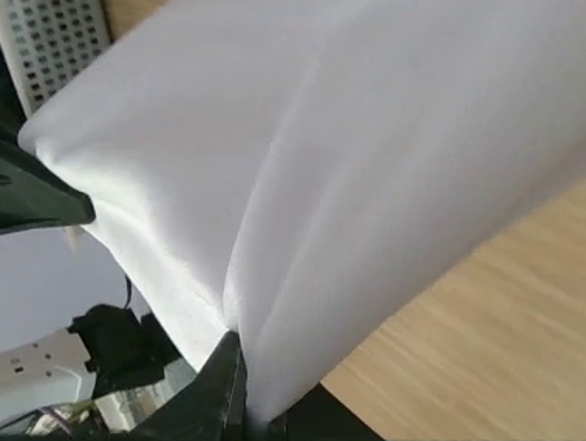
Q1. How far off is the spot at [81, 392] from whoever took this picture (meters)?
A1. 0.578 m

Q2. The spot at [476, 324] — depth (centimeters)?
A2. 29.7 cm

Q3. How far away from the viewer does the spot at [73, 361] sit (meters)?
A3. 0.577 m

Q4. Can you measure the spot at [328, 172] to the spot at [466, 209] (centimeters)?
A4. 3.8 cm

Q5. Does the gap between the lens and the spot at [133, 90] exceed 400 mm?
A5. nope

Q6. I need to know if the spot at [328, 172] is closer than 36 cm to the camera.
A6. yep

